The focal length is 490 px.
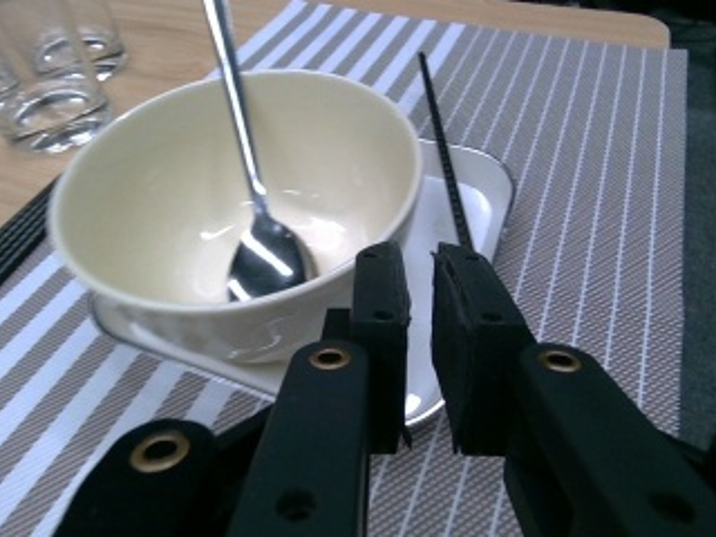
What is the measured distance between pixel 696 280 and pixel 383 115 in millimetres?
1026

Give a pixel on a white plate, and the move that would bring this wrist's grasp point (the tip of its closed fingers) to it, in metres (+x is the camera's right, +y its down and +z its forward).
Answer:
(486, 206), offset (0.049, -0.036, 0.121)

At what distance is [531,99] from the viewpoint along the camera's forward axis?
294 millimetres

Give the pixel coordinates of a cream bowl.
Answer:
(182,211)

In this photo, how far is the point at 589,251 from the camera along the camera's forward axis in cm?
21.4

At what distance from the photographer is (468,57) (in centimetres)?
33.3

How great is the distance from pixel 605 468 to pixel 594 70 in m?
0.33

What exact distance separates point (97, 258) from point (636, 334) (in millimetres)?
197

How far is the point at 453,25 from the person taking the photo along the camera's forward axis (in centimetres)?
36.6

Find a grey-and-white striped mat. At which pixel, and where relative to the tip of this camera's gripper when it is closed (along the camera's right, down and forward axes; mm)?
[587,168], offset (107, -59, 137)

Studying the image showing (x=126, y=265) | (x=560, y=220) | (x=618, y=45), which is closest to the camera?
(x=126, y=265)

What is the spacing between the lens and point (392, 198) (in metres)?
0.18

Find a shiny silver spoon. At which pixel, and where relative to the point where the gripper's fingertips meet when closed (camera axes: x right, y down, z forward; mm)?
[262,253], offset (-48, -12, 70)

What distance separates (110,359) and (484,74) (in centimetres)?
27.3

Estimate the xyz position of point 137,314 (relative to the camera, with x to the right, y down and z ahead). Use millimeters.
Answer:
(-58, 12, 130)

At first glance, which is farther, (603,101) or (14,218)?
(603,101)

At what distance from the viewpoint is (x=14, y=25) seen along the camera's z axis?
24.5 cm

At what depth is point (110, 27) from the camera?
351mm

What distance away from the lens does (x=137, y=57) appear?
1.215ft

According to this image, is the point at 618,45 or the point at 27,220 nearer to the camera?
the point at 27,220

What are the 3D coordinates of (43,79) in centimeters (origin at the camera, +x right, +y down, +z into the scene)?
(-17.0, -10.2, 26.8)
